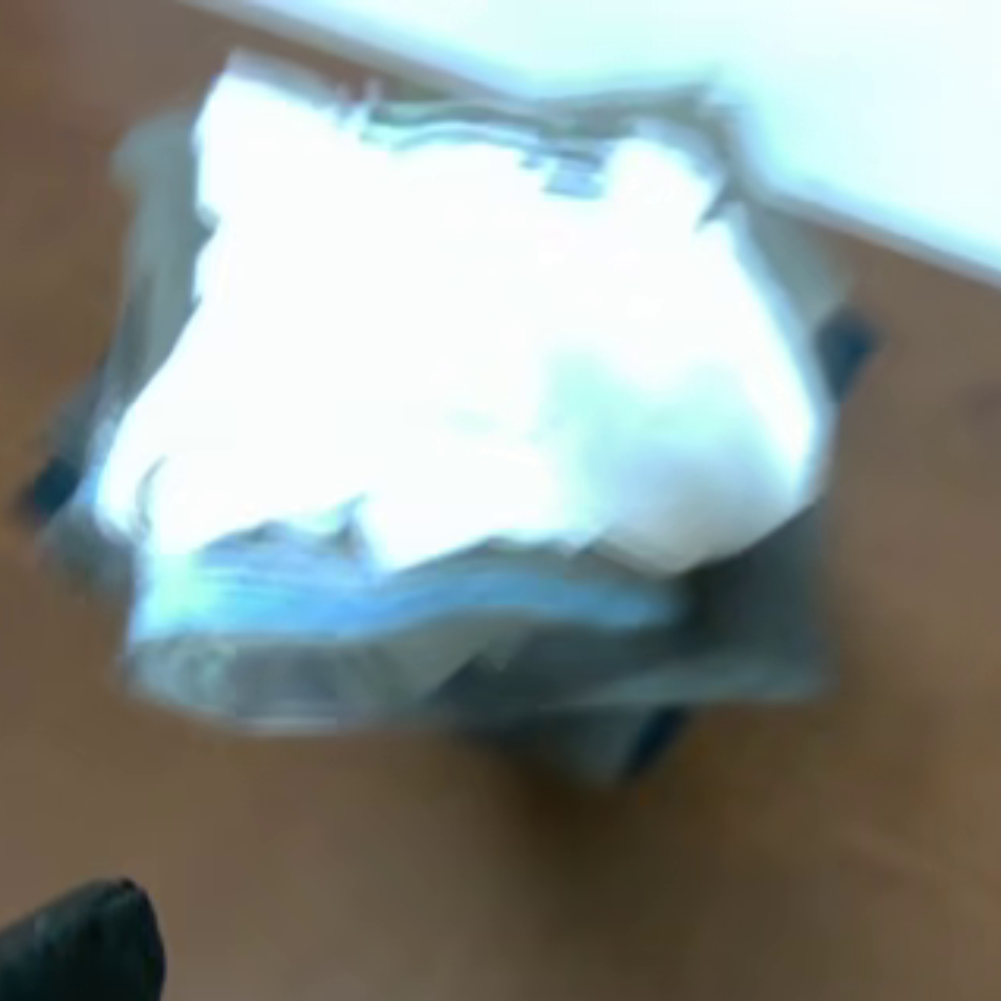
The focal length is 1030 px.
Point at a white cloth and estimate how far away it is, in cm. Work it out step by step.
Location: (489, 360)
Edges: (198, 308), (829, 412)
Size in pixels = sqrt((829 - 198)^2 + (412 - 308)^2) = 640 px
Real size ≈ 22.3 cm
Distance = focal length * real size / size in pixels = 1030 * 22.3 / 640 = 35.9 cm
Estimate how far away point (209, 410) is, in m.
0.320
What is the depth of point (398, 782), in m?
0.388
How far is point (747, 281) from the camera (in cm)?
38.6
